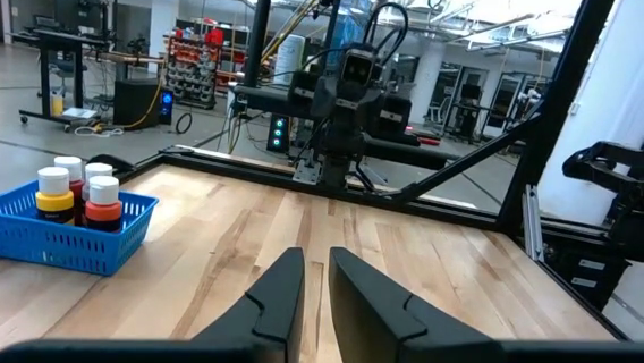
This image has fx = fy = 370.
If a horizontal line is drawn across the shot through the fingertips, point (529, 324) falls below it.
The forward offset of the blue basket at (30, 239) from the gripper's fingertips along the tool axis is 23.0 cm.
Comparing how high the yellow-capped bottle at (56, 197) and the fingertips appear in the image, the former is higher.
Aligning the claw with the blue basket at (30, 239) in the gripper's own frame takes 26.6 cm to the left and 10.9 cm down.
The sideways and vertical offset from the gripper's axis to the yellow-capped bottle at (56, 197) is 24.0 cm to the left and 7.0 cm down.
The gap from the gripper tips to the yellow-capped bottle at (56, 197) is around 35.1 cm.
